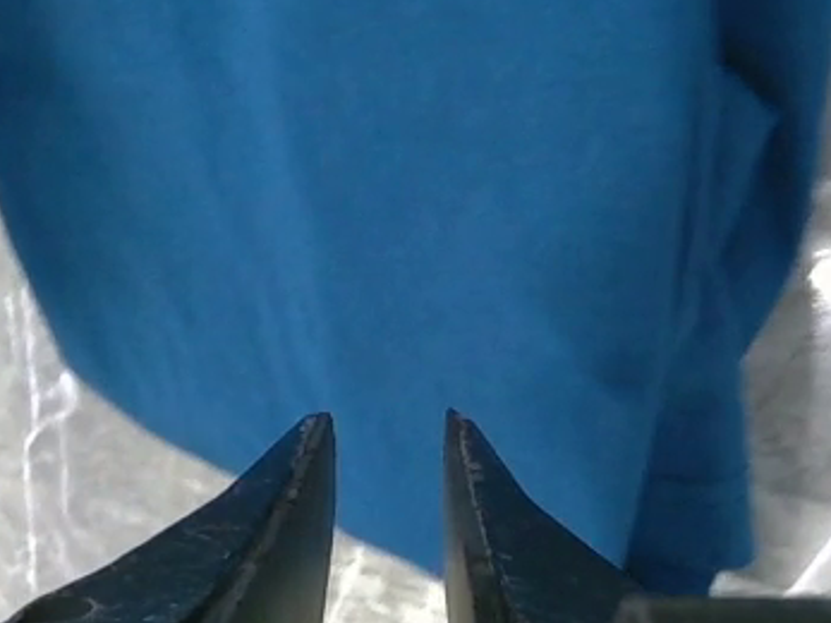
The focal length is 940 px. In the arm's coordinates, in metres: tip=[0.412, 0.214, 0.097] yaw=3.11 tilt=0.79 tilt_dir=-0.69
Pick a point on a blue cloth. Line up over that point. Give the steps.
Blue cloth: at (391, 75)
Spot straight below the gripper: (514, 358)
Offset right in the image: about -0.028 m
Offset up in the image: about 0.049 m
Image right, in the arm's axes = (cos(yaw), sin(yaw)) = (cos(3.11), sin(3.11)) = (-1.000, 0.032)
Image up, in the arm's axes = (-sin(yaw), cos(yaw)) = (-0.032, -1.000)
Move = offset right * image right + offset up * image up = -0.028 * (-1.000, 0.032) + 0.049 * (-0.032, -1.000) = (0.026, -0.050) m
New position = tip + move = (0.412, 0.214) + (0.026, -0.050) = (0.438, 0.164) m
Distance to move = sqrt(0.026^2 + (-0.050)^2) = 0.056 m
Lined up to begin with (within 0.02 m)? 0.056 >= 0.02, so no
